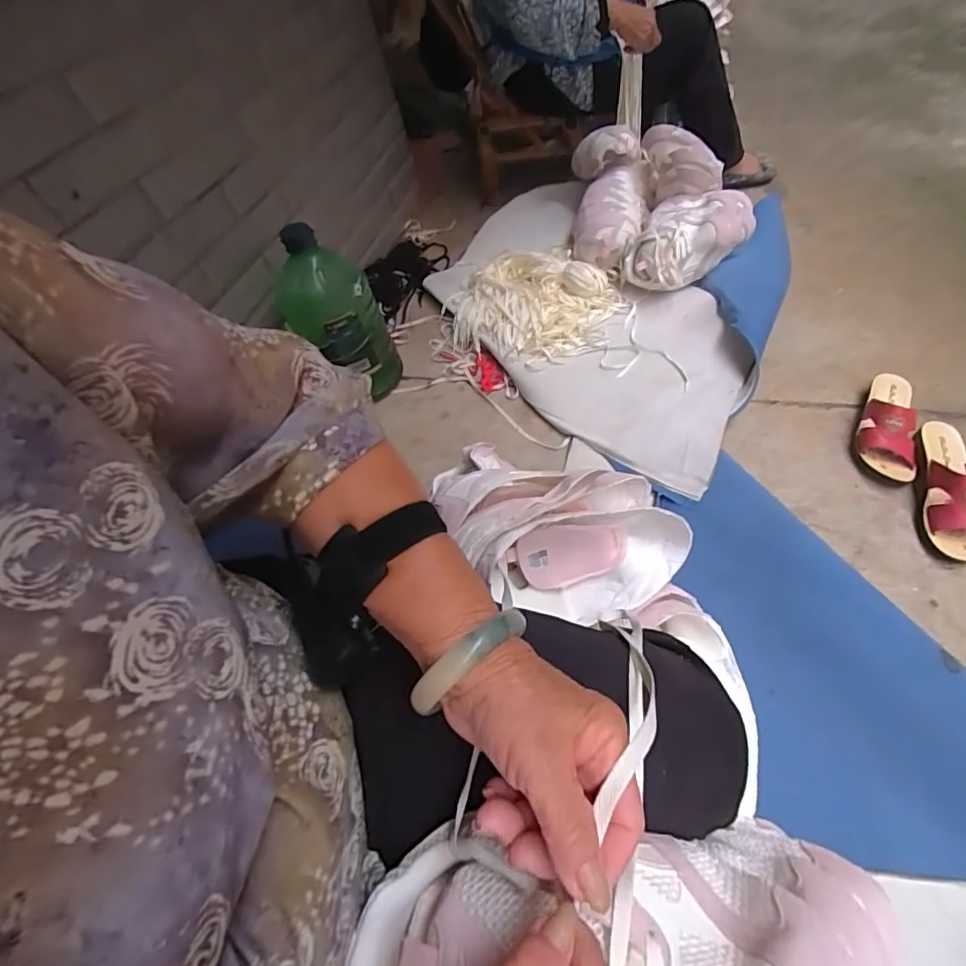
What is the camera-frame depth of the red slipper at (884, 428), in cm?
88.9
